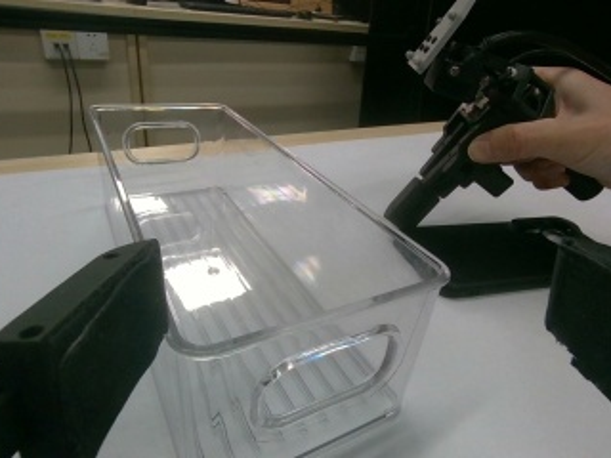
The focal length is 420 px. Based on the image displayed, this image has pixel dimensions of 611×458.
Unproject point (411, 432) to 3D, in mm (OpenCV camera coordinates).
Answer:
(45, 87, 175)

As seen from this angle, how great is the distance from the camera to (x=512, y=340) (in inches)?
9.09

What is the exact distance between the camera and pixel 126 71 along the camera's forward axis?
4.517 ft

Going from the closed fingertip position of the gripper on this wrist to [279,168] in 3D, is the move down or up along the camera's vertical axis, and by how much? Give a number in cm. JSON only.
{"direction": "up", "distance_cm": 4.4}

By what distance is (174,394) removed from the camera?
12.9 cm

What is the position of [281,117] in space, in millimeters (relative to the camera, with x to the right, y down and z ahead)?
(-103, -489, 1820)

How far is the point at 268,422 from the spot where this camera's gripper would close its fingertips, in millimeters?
67

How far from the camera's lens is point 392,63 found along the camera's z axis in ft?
4.835

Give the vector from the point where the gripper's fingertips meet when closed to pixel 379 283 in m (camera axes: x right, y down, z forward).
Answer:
(0.021, 0.017, 0.073)

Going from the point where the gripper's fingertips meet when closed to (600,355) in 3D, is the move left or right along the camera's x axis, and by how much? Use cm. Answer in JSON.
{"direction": "right", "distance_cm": 4.3}

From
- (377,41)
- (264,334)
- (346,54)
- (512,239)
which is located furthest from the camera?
(346,54)

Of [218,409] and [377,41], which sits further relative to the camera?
[377,41]

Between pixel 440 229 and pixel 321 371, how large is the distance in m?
0.180

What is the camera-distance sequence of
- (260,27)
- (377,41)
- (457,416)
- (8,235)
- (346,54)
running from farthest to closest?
(346,54)
(377,41)
(260,27)
(8,235)
(457,416)

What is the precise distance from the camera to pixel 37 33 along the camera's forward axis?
1.194 m

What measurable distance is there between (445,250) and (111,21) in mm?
983

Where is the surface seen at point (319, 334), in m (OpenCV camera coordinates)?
(0.005, 0.033, 0.129)

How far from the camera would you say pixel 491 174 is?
284 mm

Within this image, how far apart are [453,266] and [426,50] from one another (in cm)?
14.4

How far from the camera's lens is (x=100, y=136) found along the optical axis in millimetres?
230

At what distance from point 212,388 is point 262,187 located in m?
0.183

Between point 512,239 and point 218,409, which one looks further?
point 512,239

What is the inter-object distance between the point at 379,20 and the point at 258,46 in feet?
1.583

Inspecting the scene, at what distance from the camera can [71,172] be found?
0.376 metres

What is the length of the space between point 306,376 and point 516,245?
20.8cm

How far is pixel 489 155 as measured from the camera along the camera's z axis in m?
0.261

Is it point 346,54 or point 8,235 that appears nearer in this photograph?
point 8,235
